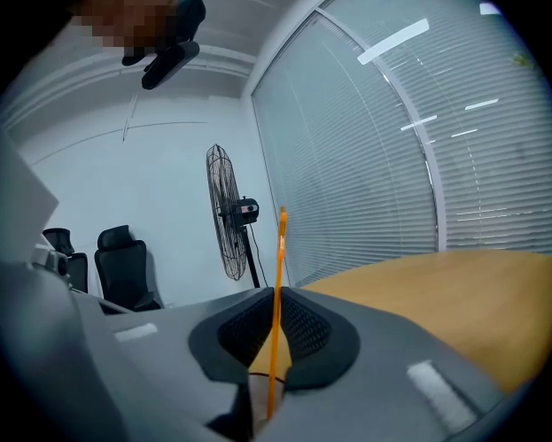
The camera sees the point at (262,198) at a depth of 1.317 m.
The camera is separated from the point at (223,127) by 1.312 m.
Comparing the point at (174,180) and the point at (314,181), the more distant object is the point at (174,180).
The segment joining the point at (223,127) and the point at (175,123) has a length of 0.540 m.
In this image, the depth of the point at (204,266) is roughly 1.106 m.
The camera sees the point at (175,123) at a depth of 1.055 m.
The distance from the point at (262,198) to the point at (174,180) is 0.863 m.
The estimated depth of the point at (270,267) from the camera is 1.317 m.
